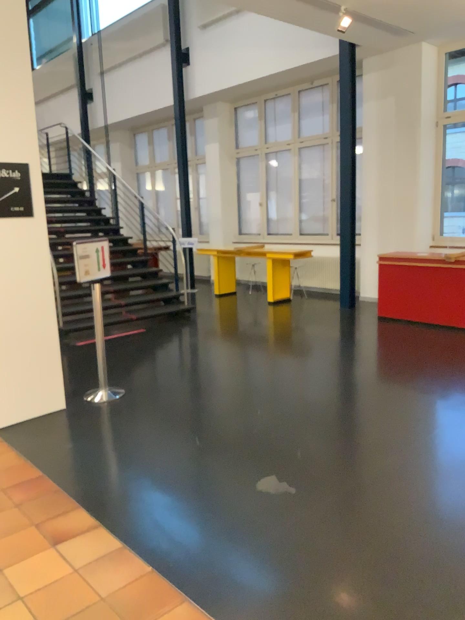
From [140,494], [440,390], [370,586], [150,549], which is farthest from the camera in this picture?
[440,390]

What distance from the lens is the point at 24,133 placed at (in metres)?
3.85

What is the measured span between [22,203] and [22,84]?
2.86 ft

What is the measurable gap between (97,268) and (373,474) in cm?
276

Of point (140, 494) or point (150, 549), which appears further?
point (140, 494)

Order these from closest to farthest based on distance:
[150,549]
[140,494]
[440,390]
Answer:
[150,549] < [140,494] < [440,390]

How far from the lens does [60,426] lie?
3895 mm

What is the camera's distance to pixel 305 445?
3430 millimetres

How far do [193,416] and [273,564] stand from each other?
1.78 m

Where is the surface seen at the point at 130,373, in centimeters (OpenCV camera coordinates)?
(-96, 67, 497)

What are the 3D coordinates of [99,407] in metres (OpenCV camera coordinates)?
(-1.07, 0.84, 4.20)

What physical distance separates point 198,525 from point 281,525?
1.35 feet

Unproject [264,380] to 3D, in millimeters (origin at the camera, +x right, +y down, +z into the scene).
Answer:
(293, 694, 4676)

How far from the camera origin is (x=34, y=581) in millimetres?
2248

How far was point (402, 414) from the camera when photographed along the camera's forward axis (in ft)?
12.7

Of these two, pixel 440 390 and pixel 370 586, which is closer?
pixel 370 586

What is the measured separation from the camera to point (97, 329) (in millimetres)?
4289

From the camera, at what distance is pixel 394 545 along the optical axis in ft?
7.86

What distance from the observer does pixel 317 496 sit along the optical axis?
9.25 ft

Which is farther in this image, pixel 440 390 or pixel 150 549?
pixel 440 390

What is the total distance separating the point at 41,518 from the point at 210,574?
1020mm

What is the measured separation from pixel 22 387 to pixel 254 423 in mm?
1831

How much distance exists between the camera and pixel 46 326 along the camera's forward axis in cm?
411
